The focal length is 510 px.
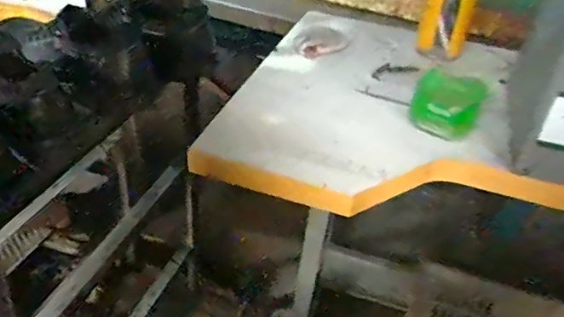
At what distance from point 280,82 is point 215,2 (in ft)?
1.649

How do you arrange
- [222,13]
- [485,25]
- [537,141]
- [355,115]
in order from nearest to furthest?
[537,141]
[355,115]
[485,25]
[222,13]

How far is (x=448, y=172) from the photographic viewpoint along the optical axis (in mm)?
692

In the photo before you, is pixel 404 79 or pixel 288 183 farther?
pixel 404 79

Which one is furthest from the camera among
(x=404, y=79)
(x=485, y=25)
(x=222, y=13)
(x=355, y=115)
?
(x=222, y=13)

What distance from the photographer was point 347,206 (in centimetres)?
64.1

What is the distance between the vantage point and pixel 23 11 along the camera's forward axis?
0.935 metres

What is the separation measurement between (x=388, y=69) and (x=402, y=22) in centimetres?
38.5

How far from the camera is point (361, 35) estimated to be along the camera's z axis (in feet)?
3.149

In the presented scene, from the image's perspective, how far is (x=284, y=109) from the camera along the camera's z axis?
2.557ft

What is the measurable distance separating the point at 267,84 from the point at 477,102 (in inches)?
12.44

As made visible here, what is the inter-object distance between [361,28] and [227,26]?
271mm

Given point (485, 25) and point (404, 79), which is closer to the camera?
point (404, 79)

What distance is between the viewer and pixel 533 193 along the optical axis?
0.669 m

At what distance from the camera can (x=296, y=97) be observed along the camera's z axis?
31.38 inches

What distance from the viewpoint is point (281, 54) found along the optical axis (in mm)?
881

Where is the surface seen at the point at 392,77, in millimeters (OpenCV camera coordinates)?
(188, -137, 862)

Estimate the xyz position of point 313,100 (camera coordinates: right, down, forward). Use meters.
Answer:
(0.050, -0.091, 0.791)

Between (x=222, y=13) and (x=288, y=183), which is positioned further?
(x=222, y=13)

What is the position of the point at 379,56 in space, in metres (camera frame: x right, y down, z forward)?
(0.178, -0.185, 0.923)

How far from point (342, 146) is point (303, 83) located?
0.542ft

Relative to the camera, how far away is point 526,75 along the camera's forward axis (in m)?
0.826
